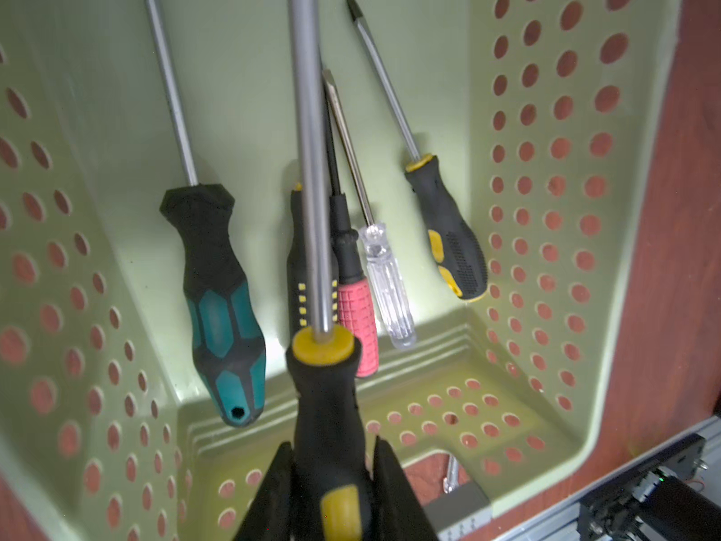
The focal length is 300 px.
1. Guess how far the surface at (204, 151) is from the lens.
Approximately 5.2 inches.
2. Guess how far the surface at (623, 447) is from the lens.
Approximately 14.4 inches.
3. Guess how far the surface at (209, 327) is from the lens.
Approximately 5.0 inches.
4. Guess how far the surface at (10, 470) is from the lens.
Approximately 2.7 inches.
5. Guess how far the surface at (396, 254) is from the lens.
Approximately 7.3 inches.
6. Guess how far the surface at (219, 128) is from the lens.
Approximately 5.2 inches.
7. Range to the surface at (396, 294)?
I'd estimate 7.1 inches.
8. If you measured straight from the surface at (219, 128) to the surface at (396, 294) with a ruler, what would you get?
About 4.8 inches apart.
